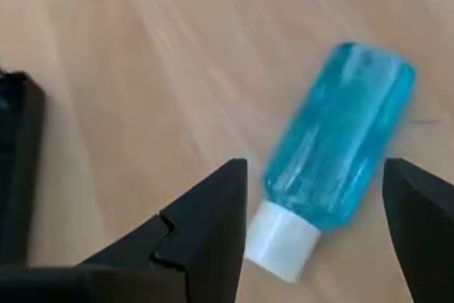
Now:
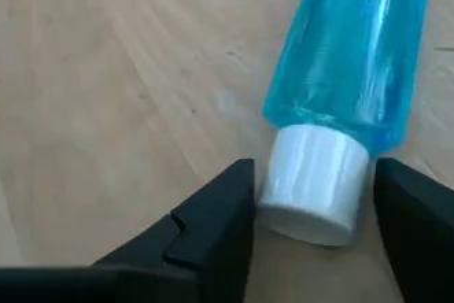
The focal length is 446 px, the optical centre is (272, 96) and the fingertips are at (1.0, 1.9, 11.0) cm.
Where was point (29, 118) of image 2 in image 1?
[117, 158]
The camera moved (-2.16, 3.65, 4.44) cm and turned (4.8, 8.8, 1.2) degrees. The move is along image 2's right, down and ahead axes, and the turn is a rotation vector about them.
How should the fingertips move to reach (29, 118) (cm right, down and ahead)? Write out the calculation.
Match in image 1: (117, 158)
Lens distortion: small
With the camera's turn undone = (117, 158) rotated by (-4.8, -8.8, -1.2) degrees = (34, 207)
Parallax in y = 207 - 118 = 89 px
Pixels from centre = 207 - 96 = 111 px
Depth = (focal length · move down - pixels from centre · move ahead) / parallax = (446 · 3.65 - 111 · 4.44) / 89 = (1627.9 - 492.84) / 89 = 1135.06 / 89 = 12.8 cm
Right of the camera = (x - centre x) · depth / focal length = (29 - 272) · 12.8 / 446 = -7.0 cm
Down from the camera = (y - centre y) · depth / focal length = (118 - 96) · 12.8 / 446 = 0.6 cm
From the fingertips = (right, down, depth) - fingertips = (-7.0, 0.6, 12.8) - (1.0, 1.9, 11.0) = (-8.0, -1.3, 1.8) cm
Between the fingers? no
